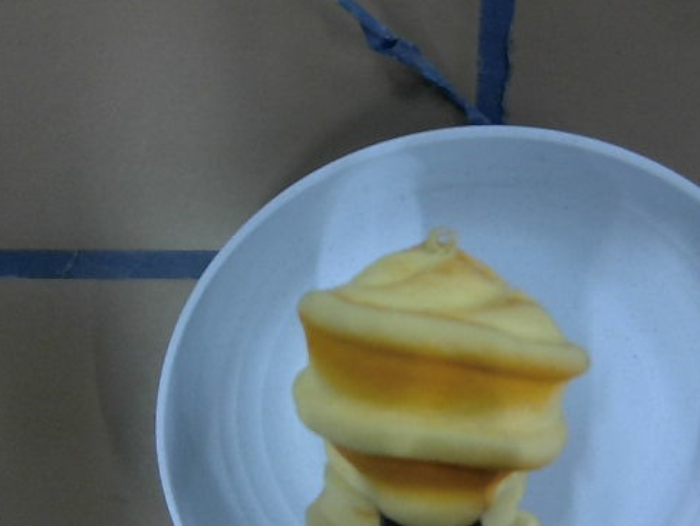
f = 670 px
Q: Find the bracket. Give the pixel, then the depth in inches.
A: No bracket in view, so I can't say.
Q: Where along the depth axis is the surface at x=411, y=400, counting from the camera?
A: 4.8 in
Q: How far does the surface at x=620, y=371 lie from the point of view of this shot?
A: 8.4 in
Q: Find the bread and give the pixel.
A: x=437, y=383
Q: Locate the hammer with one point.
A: I can't see the hammer here.
Q: What's the depth of the plate at x=660, y=368 in this frame?
A: 8.3 in
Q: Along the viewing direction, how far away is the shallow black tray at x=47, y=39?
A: I can't spot any shallow black tray.
